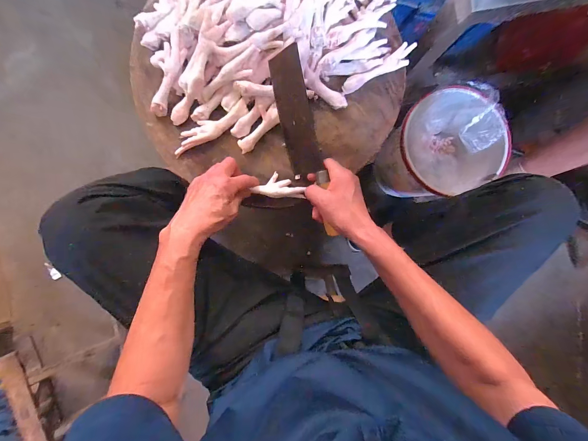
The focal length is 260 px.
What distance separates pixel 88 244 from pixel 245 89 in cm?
30.9

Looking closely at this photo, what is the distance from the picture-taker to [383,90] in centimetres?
44.9

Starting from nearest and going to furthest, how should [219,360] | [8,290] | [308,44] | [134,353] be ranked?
1. [134,353]
2. [219,360]
3. [308,44]
4. [8,290]

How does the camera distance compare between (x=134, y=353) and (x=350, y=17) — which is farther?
(x=350, y=17)

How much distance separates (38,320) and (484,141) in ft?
4.146

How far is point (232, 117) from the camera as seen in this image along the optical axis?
42.5 centimetres

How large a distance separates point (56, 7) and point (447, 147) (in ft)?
4.467

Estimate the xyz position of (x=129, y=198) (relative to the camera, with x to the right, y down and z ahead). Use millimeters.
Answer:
(-244, -33, 378)

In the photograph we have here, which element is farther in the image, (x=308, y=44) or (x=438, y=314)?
(x=308, y=44)

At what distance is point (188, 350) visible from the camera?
13.39 inches

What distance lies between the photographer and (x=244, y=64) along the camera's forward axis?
39.5 centimetres

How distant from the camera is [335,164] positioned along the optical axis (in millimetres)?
363

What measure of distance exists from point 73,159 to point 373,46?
94.1 cm

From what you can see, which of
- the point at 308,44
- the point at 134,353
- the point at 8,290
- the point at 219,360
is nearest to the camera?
the point at 134,353

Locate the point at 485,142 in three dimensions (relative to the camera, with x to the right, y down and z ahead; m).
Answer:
(0.437, -0.179, 0.584)

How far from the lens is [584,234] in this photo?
74.7 centimetres

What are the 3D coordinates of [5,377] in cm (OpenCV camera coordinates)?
(-50.8, 27.7, 45.2)

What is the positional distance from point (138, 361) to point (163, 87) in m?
0.394

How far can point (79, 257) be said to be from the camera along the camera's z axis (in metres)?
0.320

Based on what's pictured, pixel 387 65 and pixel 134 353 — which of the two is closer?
pixel 134 353

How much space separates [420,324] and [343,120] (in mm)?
343

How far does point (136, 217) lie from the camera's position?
385 millimetres

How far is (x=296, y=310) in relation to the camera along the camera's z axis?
0.401 m
